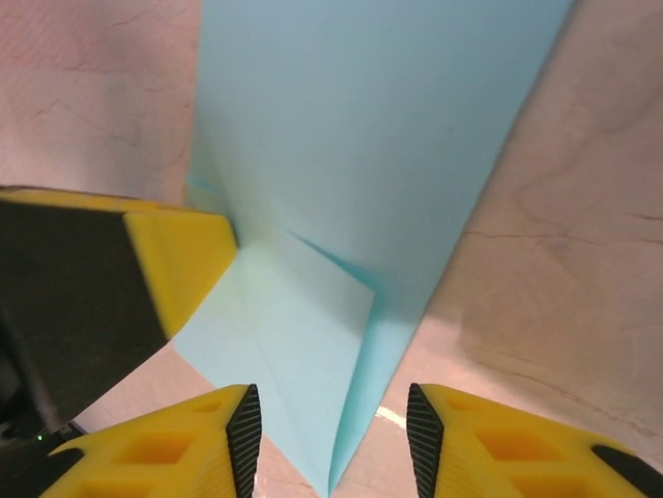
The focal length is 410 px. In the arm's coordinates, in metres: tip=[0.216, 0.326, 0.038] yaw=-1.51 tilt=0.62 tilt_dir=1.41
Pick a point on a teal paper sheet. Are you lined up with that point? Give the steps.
Teal paper sheet: at (353, 119)
Spot straight below the gripper: (390, 347)
Error right in the image: about -0.011 m
Error up in the image: about 0.061 m
Image right, in the arm's axes = (cos(yaw), sin(yaw)) = (cos(-1.51), sin(-1.51)) = (0.061, -0.998)
Image up, in the arm's axes = (-sin(yaw), cos(yaw)) = (0.998, 0.061)
Move = error right * image right + error up * image up = -0.011 * (0.061, -0.998) + 0.061 * (0.998, 0.061) = (0.060, 0.015) m
New position = tip + move = (0.216, 0.326) + (0.060, 0.015) = (0.276, 0.341) m
Distance to move = sqrt(0.060^2 + 0.015^2) = 0.062 m
Lined up (within 0.02 m)? 0.062 >= 0.02, so no
